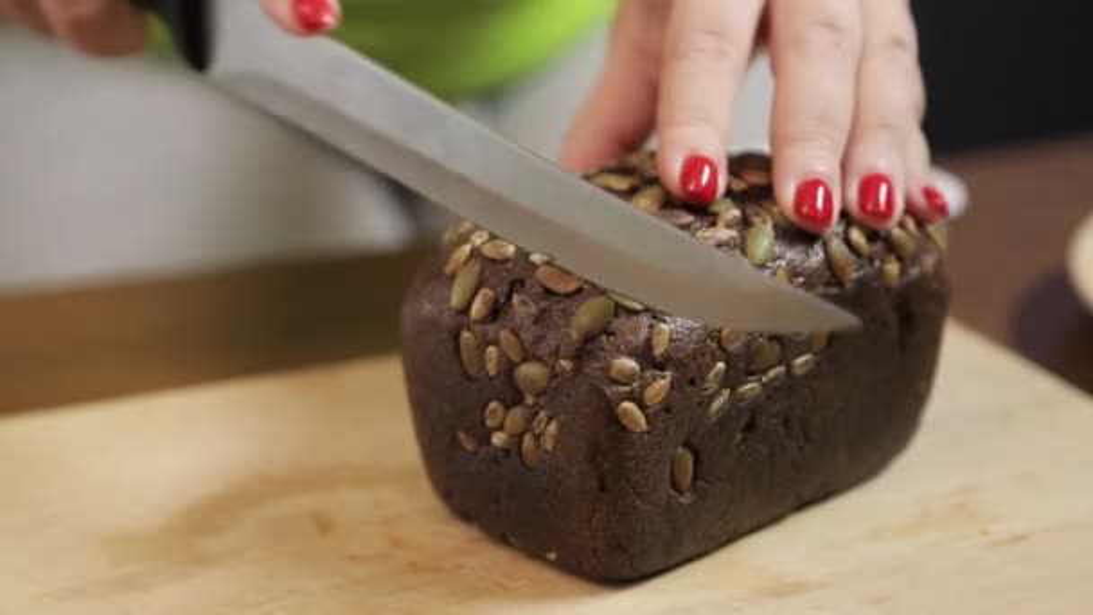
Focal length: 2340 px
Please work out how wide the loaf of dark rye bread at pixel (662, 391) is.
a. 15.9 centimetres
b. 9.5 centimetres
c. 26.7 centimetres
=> b
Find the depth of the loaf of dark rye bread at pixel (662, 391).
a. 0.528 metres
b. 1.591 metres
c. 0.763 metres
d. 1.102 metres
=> a
